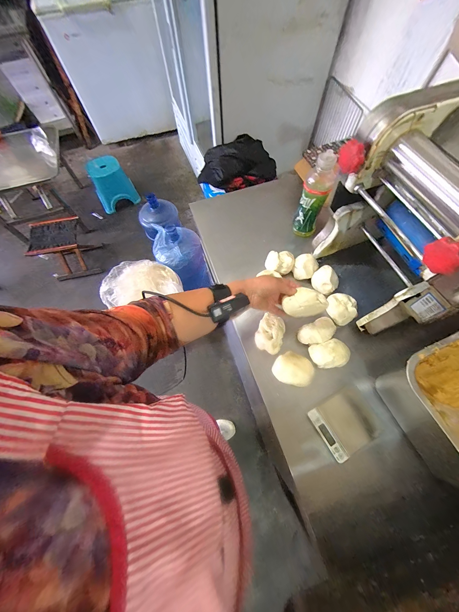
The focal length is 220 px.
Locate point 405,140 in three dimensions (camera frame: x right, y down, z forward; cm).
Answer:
(27.5, -25.9, 34.9)

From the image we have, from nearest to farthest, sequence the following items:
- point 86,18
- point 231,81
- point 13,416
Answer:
point 13,416
point 231,81
point 86,18

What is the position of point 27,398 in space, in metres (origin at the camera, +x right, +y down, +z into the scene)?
(-0.135, 0.061, 0.149)

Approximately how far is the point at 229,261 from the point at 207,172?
51.8cm

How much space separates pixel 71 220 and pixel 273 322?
1512 millimetres

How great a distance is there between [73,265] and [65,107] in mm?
1402

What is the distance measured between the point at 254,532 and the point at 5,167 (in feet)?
9.279

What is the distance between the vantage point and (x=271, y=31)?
856 millimetres

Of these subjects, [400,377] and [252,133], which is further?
[252,133]

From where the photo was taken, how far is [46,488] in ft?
0.460

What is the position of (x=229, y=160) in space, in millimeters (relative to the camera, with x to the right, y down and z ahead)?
(-2, -705, 1085)

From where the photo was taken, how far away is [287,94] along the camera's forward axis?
1.055 metres

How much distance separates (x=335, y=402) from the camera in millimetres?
474

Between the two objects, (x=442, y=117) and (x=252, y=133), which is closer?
(x=442, y=117)

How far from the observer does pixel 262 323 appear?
550 mm

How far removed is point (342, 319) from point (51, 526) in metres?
0.574

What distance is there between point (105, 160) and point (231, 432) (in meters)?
1.955

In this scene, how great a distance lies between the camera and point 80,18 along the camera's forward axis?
4.390ft

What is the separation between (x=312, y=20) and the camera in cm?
85.2

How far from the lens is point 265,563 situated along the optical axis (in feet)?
3.158

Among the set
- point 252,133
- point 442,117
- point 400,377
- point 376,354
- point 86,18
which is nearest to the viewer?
point 442,117

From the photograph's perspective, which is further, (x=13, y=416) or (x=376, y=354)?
(x=376, y=354)

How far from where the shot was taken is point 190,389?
1.305m
